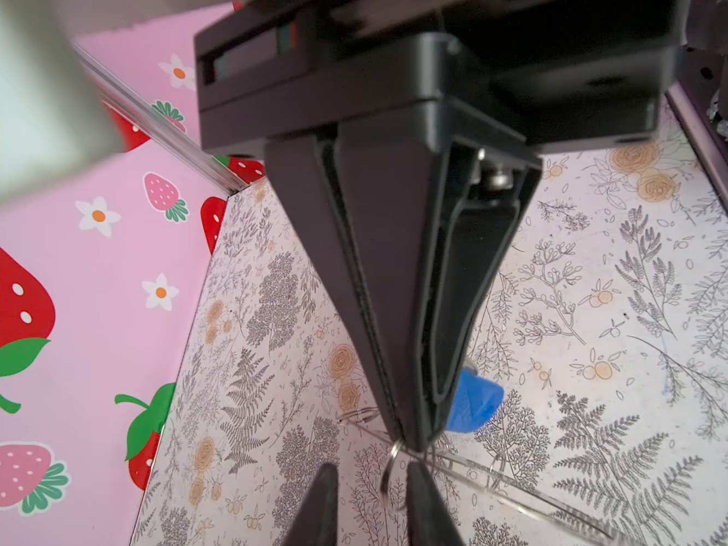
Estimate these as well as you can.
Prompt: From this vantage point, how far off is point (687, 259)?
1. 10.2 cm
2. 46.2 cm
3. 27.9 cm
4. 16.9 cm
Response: 3. 27.9 cm

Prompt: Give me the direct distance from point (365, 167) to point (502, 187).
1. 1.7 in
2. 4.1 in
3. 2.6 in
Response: 1. 1.7 in

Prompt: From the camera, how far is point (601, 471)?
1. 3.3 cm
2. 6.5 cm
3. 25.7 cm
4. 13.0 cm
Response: 3. 25.7 cm

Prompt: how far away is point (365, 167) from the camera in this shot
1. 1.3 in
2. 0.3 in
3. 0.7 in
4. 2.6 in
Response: 4. 2.6 in

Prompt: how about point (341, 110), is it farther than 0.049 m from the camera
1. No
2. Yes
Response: 2. Yes

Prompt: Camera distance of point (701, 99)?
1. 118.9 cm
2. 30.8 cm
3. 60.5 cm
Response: 2. 30.8 cm

